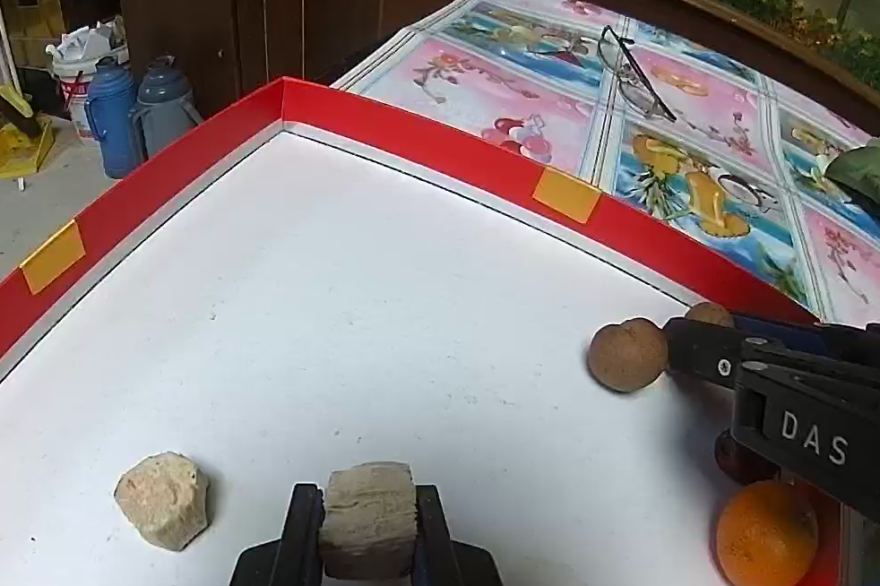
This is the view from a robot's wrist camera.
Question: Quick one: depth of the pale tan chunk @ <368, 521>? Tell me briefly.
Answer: The distance between the lens and the pale tan chunk @ <368, 521> is 10.1 centimetres.

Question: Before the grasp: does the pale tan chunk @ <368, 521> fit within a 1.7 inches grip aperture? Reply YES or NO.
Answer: YES

